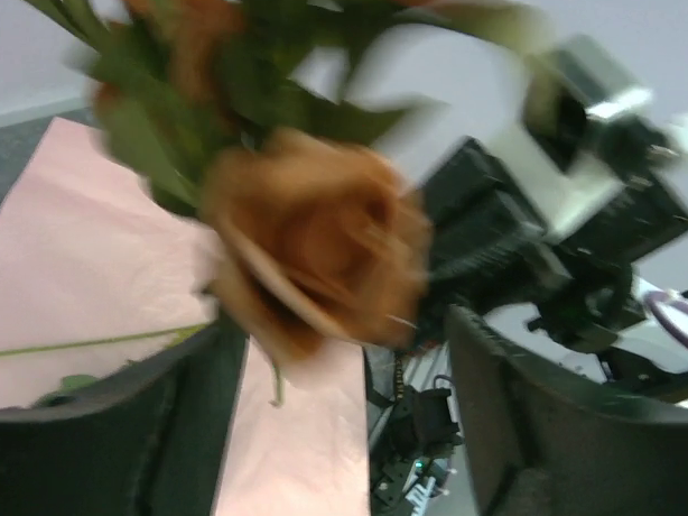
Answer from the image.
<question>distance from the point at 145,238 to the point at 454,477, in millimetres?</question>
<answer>624 millimetres</answer>
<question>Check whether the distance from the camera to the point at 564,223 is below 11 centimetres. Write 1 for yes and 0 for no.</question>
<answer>0</answer>
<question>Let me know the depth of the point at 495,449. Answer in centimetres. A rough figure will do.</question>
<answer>9 centimetres</answer>
